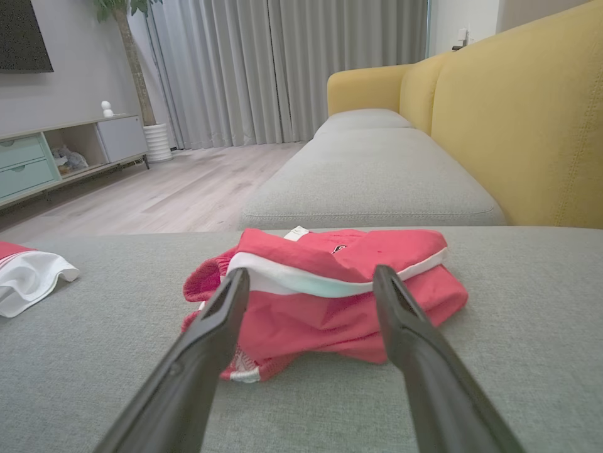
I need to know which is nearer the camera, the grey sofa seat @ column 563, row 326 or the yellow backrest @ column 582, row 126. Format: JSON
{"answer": "grey sofa seat"}
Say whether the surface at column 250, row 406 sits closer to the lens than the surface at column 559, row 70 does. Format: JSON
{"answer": true}
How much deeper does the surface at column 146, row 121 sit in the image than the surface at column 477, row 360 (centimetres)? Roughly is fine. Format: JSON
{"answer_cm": 302}
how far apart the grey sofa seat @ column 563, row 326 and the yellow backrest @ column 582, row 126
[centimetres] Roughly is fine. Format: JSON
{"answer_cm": 41}
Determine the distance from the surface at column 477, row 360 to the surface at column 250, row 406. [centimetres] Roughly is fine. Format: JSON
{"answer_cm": 16}
